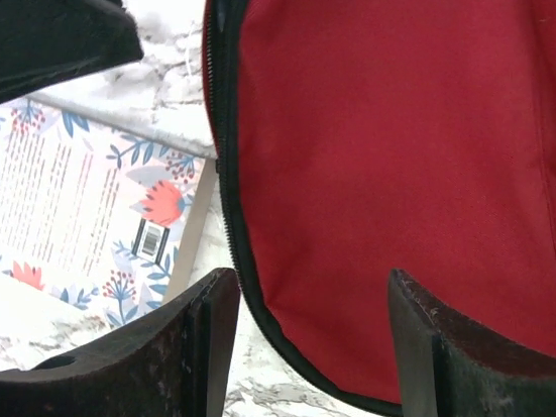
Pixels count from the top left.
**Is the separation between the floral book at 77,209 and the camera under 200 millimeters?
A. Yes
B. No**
B

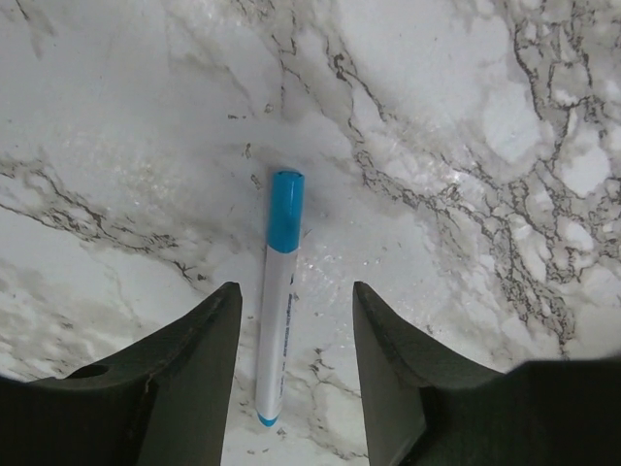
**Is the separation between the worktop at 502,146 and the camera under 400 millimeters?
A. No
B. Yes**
B

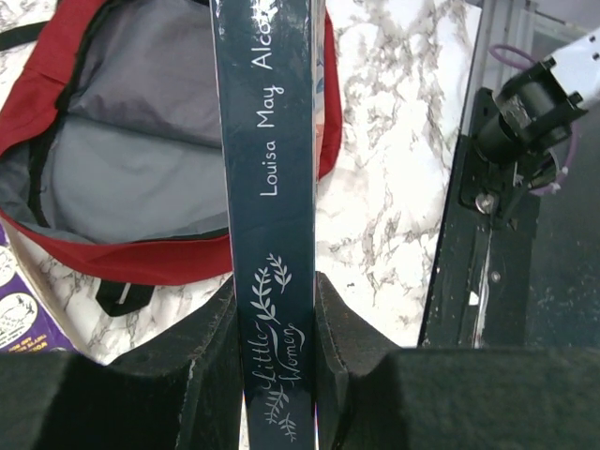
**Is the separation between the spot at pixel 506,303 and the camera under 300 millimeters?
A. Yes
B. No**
B

